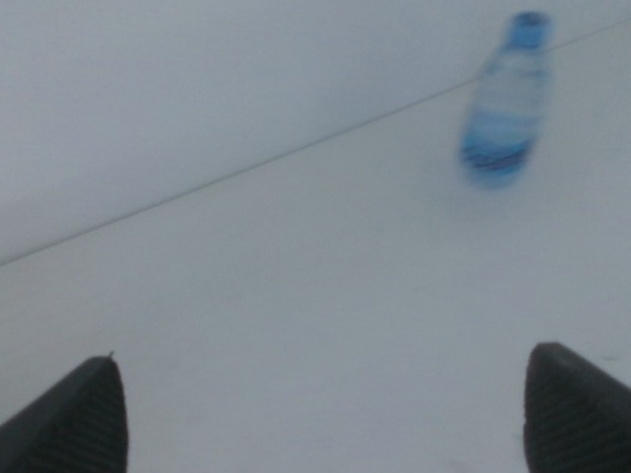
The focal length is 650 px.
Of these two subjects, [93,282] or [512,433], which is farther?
[93,282]

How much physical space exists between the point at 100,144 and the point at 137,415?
232 mm

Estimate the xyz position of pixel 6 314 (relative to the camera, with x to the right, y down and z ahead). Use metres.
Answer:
(-0.271, 0.068, 0.577)

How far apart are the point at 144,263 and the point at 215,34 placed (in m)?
0.217

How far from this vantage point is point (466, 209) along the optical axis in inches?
24.90

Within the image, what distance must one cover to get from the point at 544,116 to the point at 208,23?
1.265 feet

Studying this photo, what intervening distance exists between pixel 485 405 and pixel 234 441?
191 mm

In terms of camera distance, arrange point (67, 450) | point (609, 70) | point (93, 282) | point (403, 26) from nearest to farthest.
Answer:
point (67, 450) < point (93, 282) < point (403, 26) < point (609, 70)

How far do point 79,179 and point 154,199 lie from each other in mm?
81

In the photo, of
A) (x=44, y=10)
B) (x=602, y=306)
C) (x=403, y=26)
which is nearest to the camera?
(x=44, y=10)

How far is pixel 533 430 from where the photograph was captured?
0.115 metres

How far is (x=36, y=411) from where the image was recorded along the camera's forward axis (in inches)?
3.70

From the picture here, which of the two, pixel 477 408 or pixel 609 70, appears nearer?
pixel 477 408

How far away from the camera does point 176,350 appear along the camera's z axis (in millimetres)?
544

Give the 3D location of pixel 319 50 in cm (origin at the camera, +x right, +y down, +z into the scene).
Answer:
(0.4, -17.4, 61.2)

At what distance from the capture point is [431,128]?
2.342 ft

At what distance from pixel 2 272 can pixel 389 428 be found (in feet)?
1.249

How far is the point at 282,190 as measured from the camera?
66.3 centimetres

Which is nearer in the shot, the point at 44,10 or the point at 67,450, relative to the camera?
the point at 67,450

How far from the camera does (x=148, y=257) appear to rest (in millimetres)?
613

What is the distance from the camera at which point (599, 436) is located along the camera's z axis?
92mm

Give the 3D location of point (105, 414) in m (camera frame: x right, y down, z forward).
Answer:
(-0.034, 0.028, 0.106)

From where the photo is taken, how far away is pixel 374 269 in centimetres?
59.1
